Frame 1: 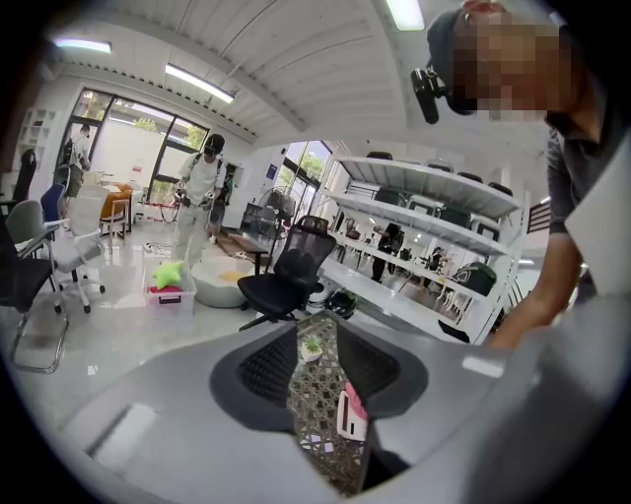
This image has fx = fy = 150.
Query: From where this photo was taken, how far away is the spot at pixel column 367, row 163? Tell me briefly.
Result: About 1.40 m from the camera.
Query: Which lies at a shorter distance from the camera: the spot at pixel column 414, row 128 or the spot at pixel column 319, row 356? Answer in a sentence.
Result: It looks like the spot at pixel column 319, row 356 is nearer.
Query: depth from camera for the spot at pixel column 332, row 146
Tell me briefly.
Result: 6.37 m from the camera.
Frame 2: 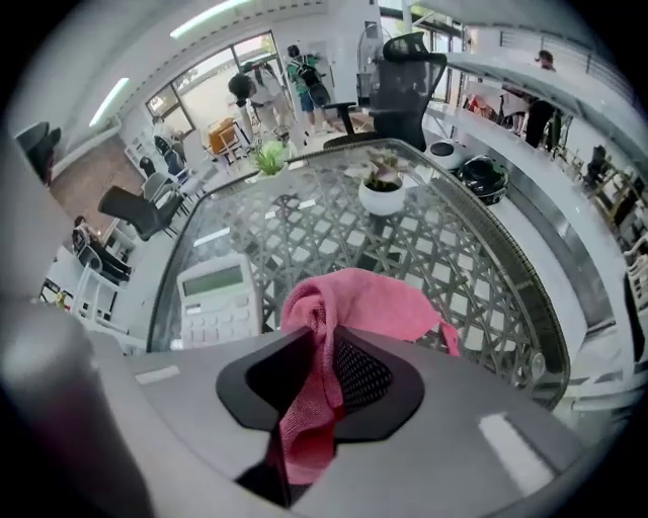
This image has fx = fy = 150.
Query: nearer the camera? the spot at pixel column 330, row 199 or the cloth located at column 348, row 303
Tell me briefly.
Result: The cloth located at column 348, row 303.
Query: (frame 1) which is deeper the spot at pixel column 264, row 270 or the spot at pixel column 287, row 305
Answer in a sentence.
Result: The spot at pixel column 264, row 270 is the farther one.
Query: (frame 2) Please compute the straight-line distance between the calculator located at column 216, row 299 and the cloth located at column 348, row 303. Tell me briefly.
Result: approx 0.15 m
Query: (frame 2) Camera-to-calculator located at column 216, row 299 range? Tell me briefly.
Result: Depth: 0.15 m.
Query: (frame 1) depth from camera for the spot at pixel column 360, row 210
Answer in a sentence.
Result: The camera is 1.91 m from the spot at pixel column 360, row 210.
